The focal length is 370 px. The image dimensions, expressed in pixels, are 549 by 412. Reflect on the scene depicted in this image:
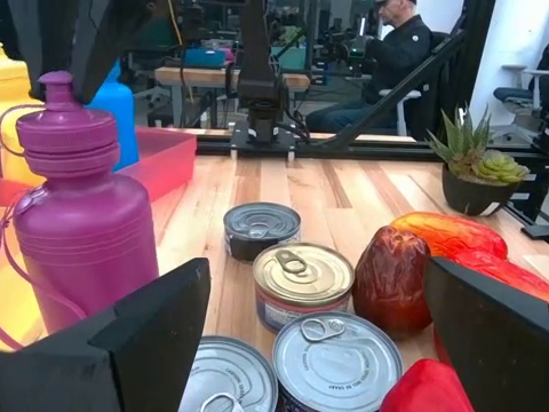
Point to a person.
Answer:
[396, 57]

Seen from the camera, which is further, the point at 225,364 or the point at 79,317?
the point at 225,364

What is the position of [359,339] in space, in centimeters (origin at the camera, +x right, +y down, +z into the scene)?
(6.1, 9.5, 26.0)

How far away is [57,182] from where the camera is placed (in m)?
0.194

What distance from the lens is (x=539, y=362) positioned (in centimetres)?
6.3

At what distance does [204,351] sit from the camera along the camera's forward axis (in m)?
0.246

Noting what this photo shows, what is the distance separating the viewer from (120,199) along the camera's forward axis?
0.683 feet

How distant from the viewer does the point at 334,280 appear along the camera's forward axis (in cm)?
30.1

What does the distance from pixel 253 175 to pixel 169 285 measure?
0.537 metres

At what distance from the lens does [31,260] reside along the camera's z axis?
20.1 centimetres

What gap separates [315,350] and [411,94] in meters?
0.615

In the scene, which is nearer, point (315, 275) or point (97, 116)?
point (97, 116)

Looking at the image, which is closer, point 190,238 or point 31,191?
point 31,191

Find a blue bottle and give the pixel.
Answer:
(118, 115)

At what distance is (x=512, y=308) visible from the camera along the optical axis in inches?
2.79

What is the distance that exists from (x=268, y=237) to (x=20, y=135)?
0.238 meters

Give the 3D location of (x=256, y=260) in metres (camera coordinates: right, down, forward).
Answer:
(-0.015, 0.047, 0.324)

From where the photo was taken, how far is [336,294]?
28.5cm

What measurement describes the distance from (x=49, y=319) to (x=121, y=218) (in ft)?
0.246
